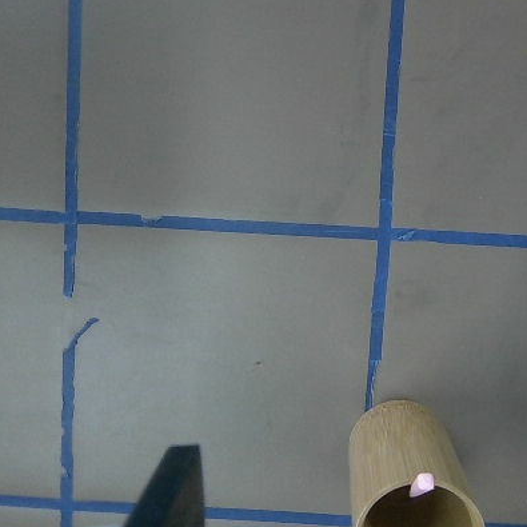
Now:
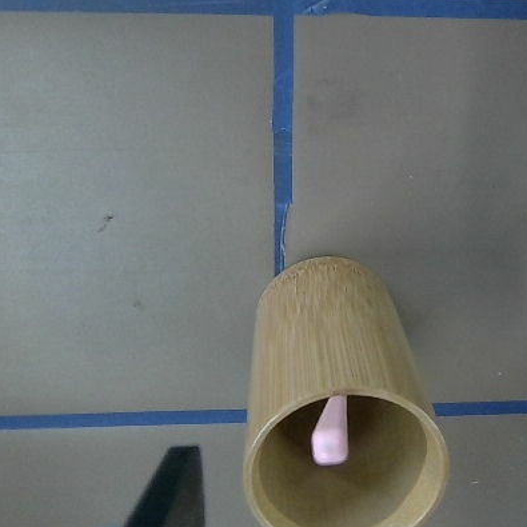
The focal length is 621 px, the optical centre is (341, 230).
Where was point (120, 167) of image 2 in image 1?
[270, 329]
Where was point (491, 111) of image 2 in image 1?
[518, 305]
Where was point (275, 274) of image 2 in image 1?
[365, 410]
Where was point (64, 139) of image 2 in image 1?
[238, 309]
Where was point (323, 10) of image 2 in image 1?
[409, 238]
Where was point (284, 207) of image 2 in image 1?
[375, 363]
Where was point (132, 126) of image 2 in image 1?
[282, 303]
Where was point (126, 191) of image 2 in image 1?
[271, 345]
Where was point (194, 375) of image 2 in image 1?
[300, 484]
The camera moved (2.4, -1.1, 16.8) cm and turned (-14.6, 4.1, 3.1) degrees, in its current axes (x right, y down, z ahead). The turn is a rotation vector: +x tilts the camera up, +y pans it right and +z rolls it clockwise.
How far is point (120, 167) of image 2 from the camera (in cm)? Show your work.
Same point in image 1: (270, 329)
Lens distortion: small
With the camera's turn undone = (270, 329) rotated by (14.6, -4.1, -3.1) degrees = (226, 175)
Shift in x = 226 - 120 = 106 px
Pixels from centre = 226 - 341 = -115 px
Depth = (focal length * move right - pixels from centre * move ahead) / shift = (621 * 2.4 - (-115) * 16.8) / 106 = (1490.4 - (-1932)) / 106 = 3422.4 / 106 = 32.3 cm
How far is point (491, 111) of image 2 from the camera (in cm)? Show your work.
Same point in image 1: (518, 305)
Lens distortion: small
With the camera's turn undone = (518, 305) rotated by (14.6, -4.1, -3.1) degrees = (471, 138)
Shift in y = 138 - 111 = 27 px
Pixels from centre = 138 - 230 = -92 px
Depth = (focal length * move down - pixels from centre * move ahead) / shift = (621 * (-1.1) - (-92) * 16.8) / 27 = (-683.1 - (-1545.6)) / 27 = 862.5 / 27 = 31.9 cm
